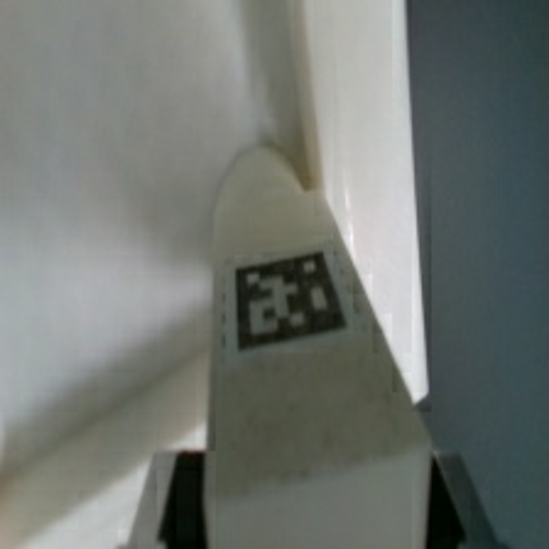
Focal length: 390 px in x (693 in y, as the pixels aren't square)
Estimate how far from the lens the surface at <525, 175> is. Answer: 0.159 metres.
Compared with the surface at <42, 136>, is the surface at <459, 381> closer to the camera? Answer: No.
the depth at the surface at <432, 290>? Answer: 0.164 metres.
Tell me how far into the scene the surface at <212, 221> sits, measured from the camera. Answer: 0.136 metres.
